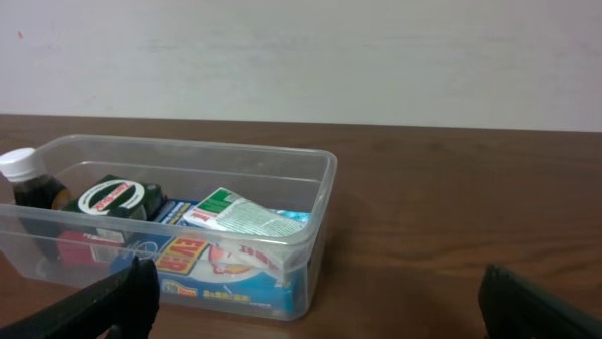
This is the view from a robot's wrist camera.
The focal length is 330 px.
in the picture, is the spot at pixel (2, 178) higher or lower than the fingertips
higher
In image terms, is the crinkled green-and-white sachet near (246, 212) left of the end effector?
yes
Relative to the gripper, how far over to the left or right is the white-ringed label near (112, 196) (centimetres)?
20.0 centimetres to the left
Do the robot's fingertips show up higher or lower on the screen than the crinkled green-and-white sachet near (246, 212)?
lower
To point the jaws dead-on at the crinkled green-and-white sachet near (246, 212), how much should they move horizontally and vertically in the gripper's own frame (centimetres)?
6.7 centimetres to the left, 8.9 centimetres down
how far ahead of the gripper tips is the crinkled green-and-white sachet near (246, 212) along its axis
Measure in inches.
7.1 inches
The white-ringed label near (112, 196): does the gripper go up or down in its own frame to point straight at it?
down
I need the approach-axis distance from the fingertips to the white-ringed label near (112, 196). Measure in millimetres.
199 millimetres
